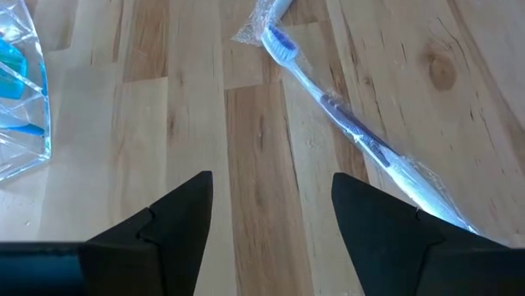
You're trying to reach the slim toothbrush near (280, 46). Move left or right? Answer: right
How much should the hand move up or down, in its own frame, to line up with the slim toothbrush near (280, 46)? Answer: 5.0 centimeters up
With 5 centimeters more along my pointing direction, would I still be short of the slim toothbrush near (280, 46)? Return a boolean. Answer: true
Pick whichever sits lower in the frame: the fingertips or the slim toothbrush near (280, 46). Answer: the fingertips
